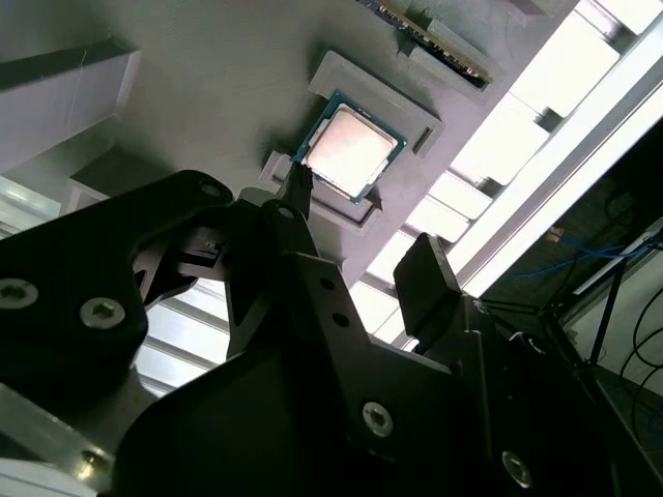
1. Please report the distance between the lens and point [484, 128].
Around 192 millimetres.
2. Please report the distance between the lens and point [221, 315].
Around 260 millimetres.
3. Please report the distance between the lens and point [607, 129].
Around 191 millimetres.
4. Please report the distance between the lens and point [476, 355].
Around 95 millimetres.
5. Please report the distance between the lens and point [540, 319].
Around 1205 millimetres.
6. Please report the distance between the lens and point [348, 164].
Around 181 millimetres.
